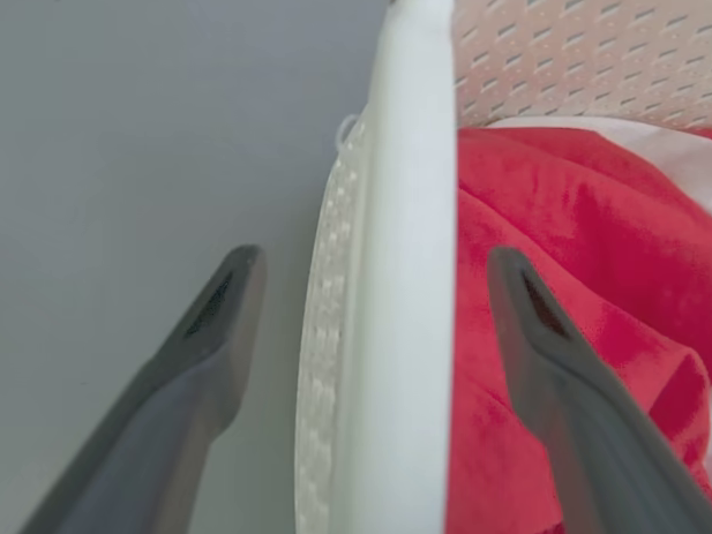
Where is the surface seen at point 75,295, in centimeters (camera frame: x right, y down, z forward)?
(-10.1, 1.0, 20.1)

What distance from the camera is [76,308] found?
0.20 m

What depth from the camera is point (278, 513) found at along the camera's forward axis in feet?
0.71

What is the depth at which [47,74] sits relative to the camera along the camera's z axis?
203 millimetres

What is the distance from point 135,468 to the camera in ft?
0.22

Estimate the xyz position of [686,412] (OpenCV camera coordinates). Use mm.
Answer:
(85, 38, 146)

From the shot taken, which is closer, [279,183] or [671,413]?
[671,413]

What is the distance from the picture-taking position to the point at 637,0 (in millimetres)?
153

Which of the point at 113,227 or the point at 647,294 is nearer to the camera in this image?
the point at 647,294

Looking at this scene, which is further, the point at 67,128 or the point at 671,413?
the point at 67,128

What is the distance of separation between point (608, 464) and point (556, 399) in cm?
1.1

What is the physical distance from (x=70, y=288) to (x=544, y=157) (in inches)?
6.52

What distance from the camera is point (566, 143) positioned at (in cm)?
16.6

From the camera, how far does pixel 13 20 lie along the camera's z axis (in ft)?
0.66

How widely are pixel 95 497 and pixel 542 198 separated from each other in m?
0.13

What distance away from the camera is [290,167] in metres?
0.23
